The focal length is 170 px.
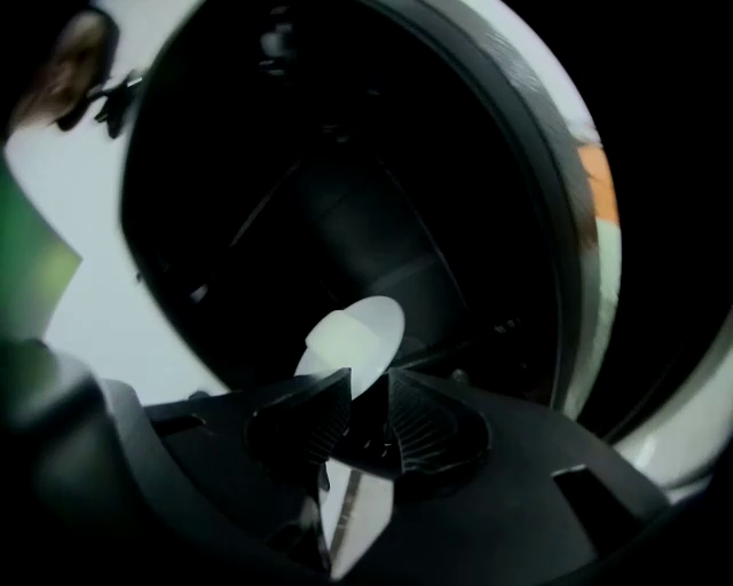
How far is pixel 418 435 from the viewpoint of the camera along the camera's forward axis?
0.062 meters

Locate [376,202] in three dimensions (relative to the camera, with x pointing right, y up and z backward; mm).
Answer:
(20, 172, -326)

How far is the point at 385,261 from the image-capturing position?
375mm

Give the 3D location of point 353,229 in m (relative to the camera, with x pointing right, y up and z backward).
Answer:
(-0.027, 0.123, -0.352)

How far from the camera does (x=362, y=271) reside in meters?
0.387

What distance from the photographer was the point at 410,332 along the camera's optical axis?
1.457ft

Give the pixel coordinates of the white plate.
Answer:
[379,323]

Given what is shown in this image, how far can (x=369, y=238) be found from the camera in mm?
357

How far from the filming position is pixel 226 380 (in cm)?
16.4

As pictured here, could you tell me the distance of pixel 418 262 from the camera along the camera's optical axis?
0.366 meters

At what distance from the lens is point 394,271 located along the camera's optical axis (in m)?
0.383
